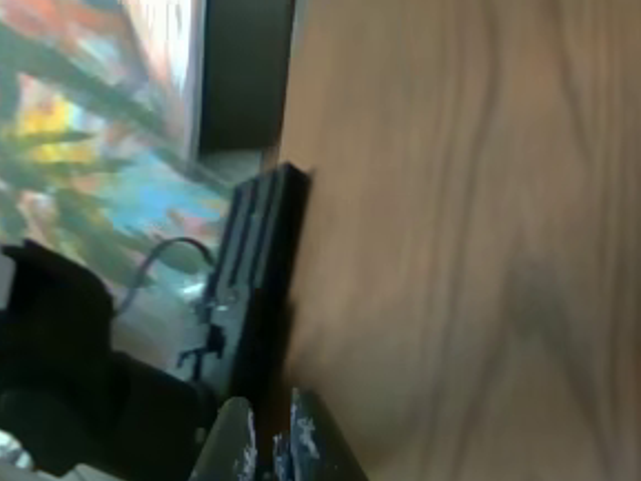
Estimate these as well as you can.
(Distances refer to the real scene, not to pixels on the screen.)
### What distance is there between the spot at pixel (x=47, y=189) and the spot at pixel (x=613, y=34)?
1.148 meters

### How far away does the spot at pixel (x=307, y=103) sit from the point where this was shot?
0.586 meters

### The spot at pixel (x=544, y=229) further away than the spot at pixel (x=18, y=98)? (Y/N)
N

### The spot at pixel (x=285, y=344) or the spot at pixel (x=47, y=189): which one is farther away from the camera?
The spot at pixel (x=47, y=189)

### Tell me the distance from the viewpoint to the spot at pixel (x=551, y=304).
0.330 meters

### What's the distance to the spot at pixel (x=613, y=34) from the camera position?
0.382 meters

